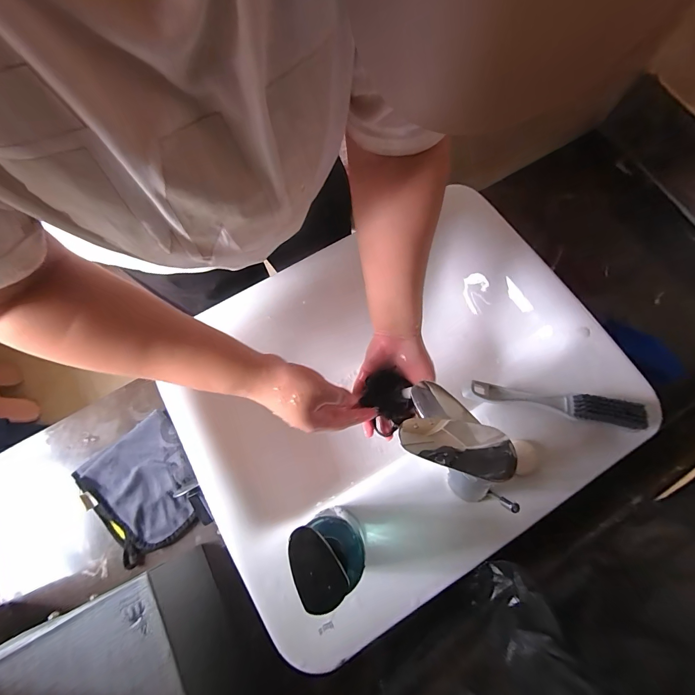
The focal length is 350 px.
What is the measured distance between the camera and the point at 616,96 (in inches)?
25.71

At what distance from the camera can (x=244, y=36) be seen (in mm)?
175

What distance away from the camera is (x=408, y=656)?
14.25 inches

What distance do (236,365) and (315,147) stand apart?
0.211 metres

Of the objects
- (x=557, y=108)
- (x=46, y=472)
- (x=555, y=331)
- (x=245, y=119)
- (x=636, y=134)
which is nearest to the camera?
(x=245, y=119)

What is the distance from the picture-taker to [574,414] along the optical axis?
1.367 ft

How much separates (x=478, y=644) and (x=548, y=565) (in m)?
0.108

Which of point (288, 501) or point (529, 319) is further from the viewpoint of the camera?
point (529, 319)

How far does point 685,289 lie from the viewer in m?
0.637

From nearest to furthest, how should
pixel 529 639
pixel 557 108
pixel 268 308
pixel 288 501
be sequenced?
pixel 529 639 < pixel 288 501 < pixel 268 308 < pixel 557 108

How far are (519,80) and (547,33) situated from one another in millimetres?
81

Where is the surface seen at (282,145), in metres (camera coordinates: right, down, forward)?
(-0.042, -0.132, 0.227)

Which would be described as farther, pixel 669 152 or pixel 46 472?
pixel 46 472

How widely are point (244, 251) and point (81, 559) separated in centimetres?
217.2

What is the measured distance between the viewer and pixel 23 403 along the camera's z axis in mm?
1268

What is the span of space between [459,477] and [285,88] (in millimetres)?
396

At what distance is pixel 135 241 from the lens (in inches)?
9.60

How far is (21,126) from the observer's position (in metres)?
0.156

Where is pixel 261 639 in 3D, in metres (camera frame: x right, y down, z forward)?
(-0.109, 0.369, 0.438)

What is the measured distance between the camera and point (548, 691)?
203 millimetres

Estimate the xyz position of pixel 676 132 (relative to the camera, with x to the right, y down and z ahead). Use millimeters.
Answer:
(575, -374, 604)

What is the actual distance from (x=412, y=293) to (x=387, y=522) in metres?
0.271

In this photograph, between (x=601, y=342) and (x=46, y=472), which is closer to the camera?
(x=601, y=342)
